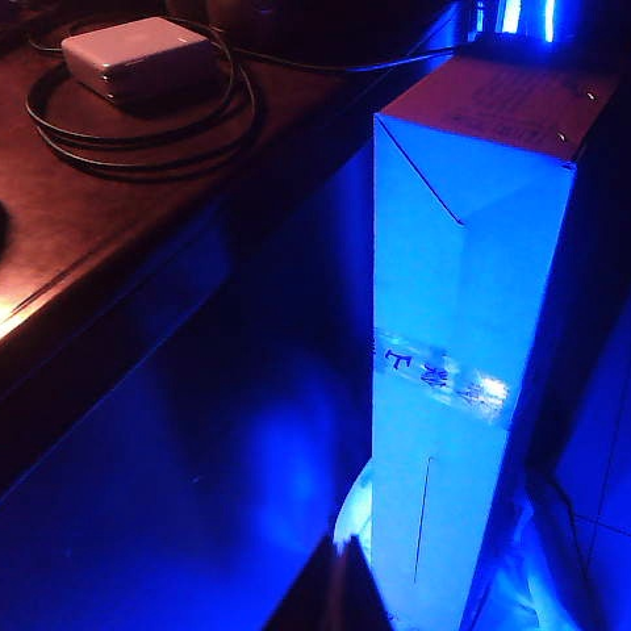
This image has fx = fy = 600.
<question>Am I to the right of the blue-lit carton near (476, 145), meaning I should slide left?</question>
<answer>no</answer>
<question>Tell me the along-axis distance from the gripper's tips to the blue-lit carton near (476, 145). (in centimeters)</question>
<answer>I'd say 24.9 cm.</answer>
